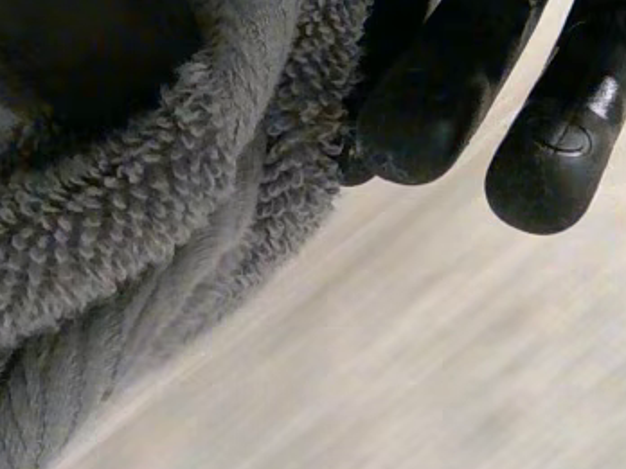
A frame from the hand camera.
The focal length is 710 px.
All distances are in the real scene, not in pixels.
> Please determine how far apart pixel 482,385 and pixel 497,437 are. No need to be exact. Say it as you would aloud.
Forty-one millimetres
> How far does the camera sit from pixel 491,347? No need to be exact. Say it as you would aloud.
Five hundred seventy-five millimetres
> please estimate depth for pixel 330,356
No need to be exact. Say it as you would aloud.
Five hundred ninety-nine millimetres
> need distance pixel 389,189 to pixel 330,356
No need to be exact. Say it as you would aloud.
One hundred sixty millimetres
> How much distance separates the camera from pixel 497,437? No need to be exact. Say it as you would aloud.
Five hundred fifty millimetres
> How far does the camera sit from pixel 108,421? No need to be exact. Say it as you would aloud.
Six hundred eighteen millimetres
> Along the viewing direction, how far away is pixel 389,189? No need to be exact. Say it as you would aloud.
Six hundred forty-four millimetres
